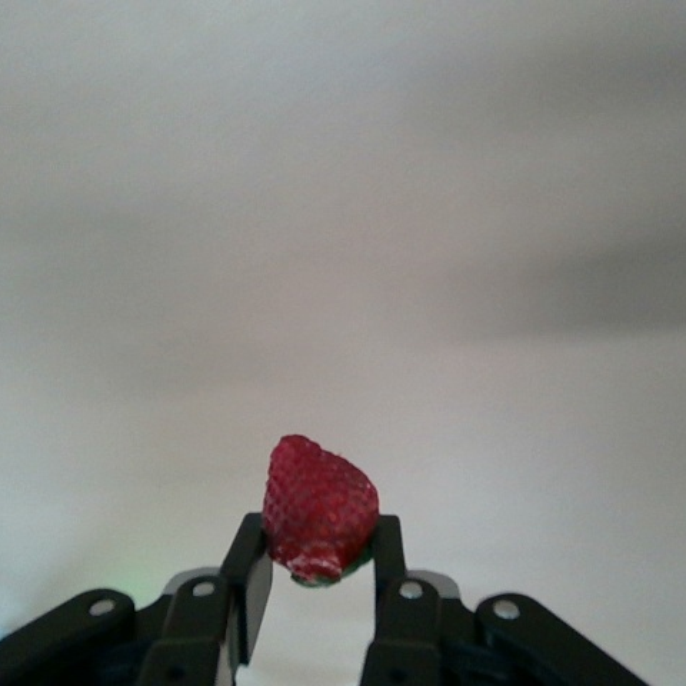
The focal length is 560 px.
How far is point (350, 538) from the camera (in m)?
0.142
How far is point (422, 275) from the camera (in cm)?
31.1
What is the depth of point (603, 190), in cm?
26.8
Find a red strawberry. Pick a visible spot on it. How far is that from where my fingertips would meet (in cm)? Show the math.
Where the fingertips would meet: pixel (324, 546), depth ≈ 16.4 cm
Red strawberry: pixel (320, 508), depth ≈ 14.3 cm
Forward = object depth - fingertip depth = 14.3 - 16.4 = -2.1 cm
Right of the fingertips ≈ 0.0 cm
Down from the fingertips ≈ -1.8 cm
Straight-line distance = √(forward² + right² + down²) = √((-2.1)² + 0.0² + (-1.8)²) = 2.8 cm
